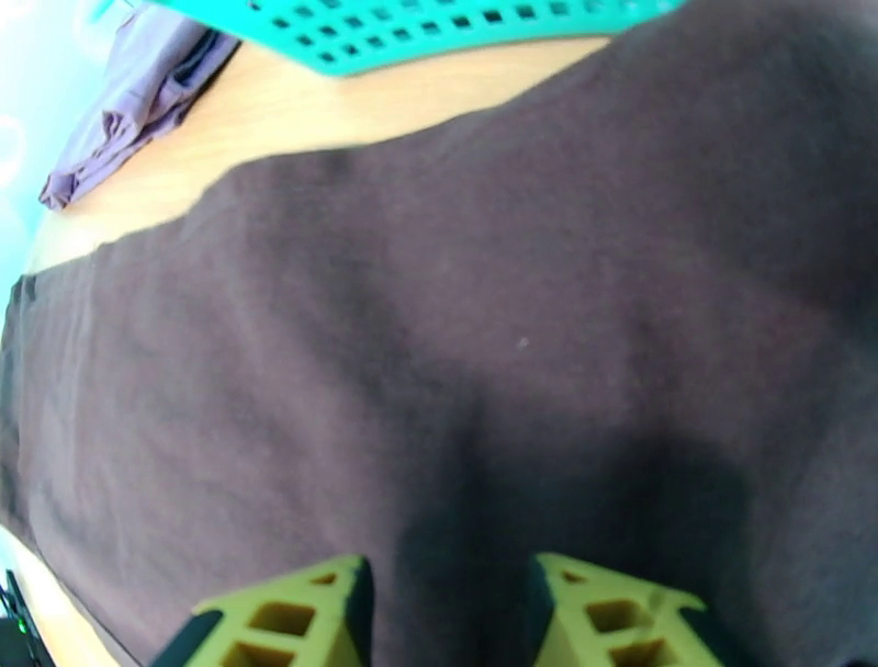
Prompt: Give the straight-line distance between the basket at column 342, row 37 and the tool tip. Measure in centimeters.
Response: The basket at column 342, row 37 is 16.3 centimeters away.

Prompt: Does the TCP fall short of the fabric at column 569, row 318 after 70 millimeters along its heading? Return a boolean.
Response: False

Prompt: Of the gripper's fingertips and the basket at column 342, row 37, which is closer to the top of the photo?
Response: The basket at column 342, row 37 is nearer the top of the photo than the gripper's fingertips.

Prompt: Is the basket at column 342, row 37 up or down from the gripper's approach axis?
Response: In the gripper's own frame, pointing straight at the basket at column 342, row 37 requires the gripper to move up.

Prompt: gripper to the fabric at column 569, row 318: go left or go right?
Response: From what I can see, right.

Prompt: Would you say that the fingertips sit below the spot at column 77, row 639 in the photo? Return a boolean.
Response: False.

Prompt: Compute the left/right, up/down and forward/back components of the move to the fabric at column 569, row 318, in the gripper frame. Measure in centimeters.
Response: Shift 2.3 centimeters to the right, 4.6 centimeters up and 3.1 centimeters forward.

